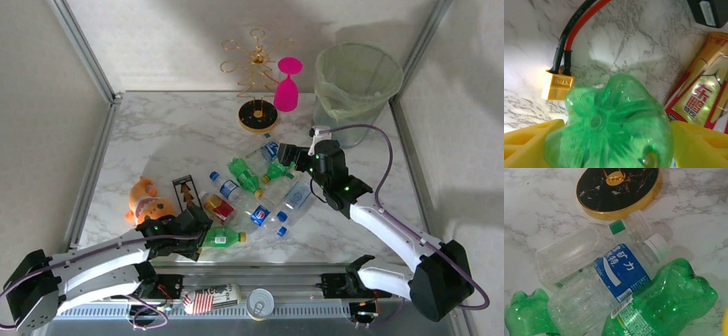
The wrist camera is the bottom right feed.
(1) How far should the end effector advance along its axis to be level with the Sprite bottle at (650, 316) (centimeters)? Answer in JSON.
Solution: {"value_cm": 10.6}
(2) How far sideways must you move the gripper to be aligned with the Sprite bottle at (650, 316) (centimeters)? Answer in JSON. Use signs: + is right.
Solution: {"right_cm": 4.6}
